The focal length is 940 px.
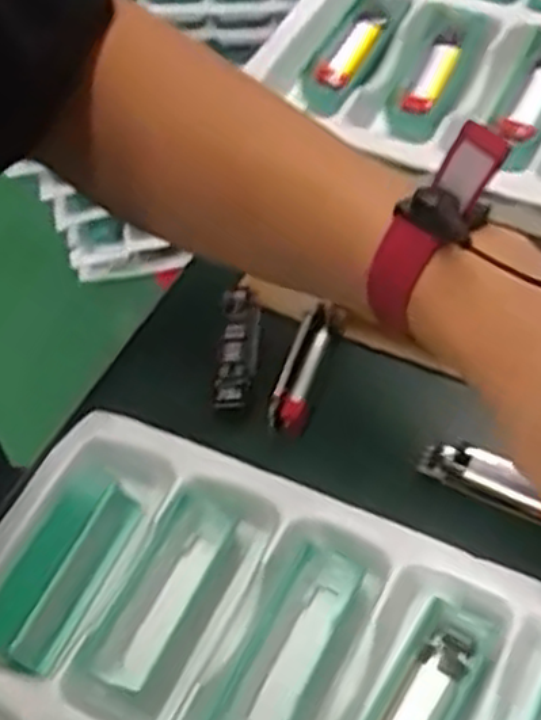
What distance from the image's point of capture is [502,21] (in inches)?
18.78

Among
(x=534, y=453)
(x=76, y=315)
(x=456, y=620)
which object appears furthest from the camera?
(x=76, y=315)

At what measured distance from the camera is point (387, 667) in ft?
1.141

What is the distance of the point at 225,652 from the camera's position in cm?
36.2

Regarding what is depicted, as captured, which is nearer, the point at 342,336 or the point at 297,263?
the point at 297,263

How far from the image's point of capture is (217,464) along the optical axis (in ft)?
1.309

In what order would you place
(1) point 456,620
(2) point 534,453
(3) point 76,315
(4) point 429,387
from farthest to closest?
(3) point 76,315 → (4) point 429,387 → (1) point 456,620 → (2) point 534,453

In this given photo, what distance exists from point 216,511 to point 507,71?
0.852 ft

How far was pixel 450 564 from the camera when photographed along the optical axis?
358 millimetres

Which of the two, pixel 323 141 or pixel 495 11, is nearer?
pixel 323 141

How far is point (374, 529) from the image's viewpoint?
0.372 meters

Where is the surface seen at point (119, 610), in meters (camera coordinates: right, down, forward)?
(-0.058, 0.098, 0.374)

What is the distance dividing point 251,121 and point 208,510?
0.160 meters

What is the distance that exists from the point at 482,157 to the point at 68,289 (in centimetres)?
66.8

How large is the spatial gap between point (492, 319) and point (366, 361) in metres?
0.149

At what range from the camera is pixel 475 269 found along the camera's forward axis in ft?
1.025

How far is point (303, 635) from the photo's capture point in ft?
1.236

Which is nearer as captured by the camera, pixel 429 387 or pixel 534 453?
pixel 534 453

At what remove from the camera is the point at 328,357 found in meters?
0.462

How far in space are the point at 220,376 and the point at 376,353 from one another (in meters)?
0.076

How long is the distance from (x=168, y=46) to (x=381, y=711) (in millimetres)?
265

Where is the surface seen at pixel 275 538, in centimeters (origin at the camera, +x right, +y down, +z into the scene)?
(0.3, 7.3, 38.3)

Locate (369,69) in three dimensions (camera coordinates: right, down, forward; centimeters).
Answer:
(5.1, -14.8, 48.2)
